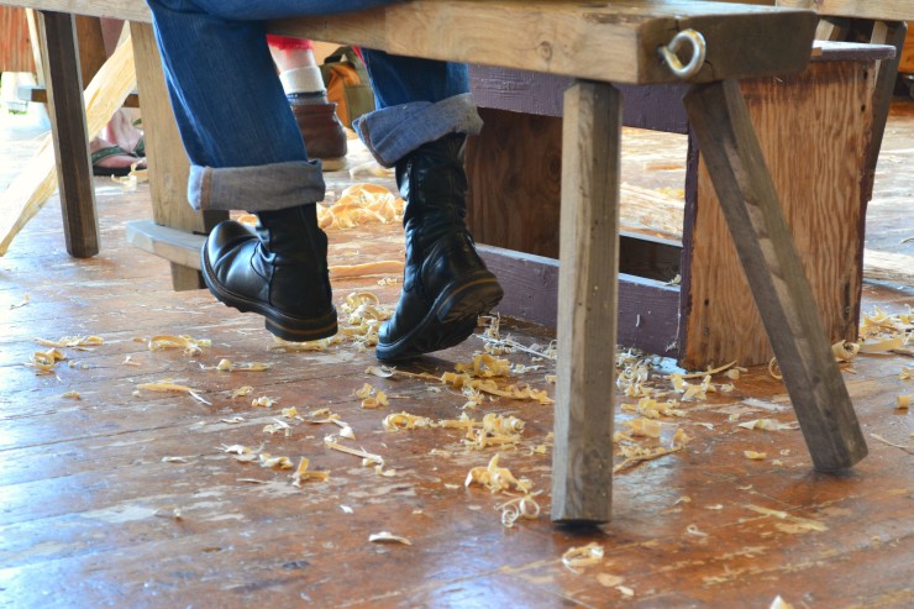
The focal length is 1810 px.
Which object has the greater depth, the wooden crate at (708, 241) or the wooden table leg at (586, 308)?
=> the wooden crate
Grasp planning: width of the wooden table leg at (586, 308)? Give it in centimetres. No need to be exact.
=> 5 centimetres
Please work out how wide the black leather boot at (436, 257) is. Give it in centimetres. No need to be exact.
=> 9 centimetres
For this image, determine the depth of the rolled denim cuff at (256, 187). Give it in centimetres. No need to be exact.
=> 212 centimetres
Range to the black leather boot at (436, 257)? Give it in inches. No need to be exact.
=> 86 inches
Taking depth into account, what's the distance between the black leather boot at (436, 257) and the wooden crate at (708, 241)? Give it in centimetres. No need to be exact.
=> 34 centimetres
